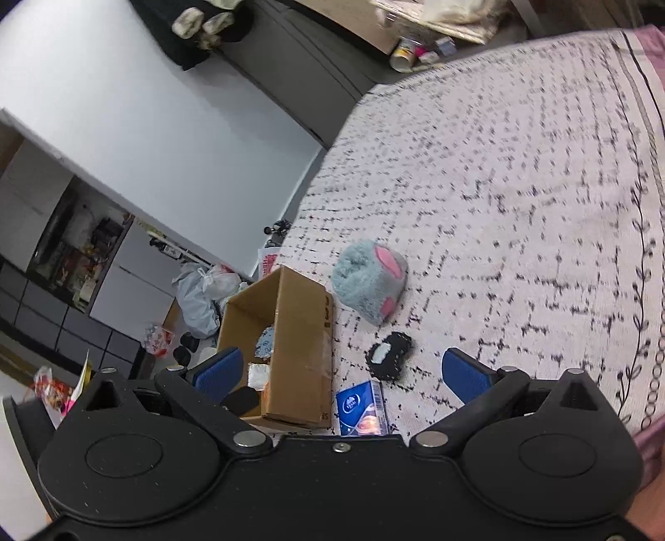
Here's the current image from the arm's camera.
point (204, 61) z-depth ... 1189 millimeters
point (173, 86) range from camera ... 1117 millimeters
point (140, 100) depth value ... 1023 millimeters
depth reading for point (546, 90) ... 310 millimeters
shallower of point (103, 291) and point (462, 370) ... point (462, 370)
d(point (173, 86), point (140, 100)) ... 179 millimeters
depth of point (282, 533) ... 33 millimeters
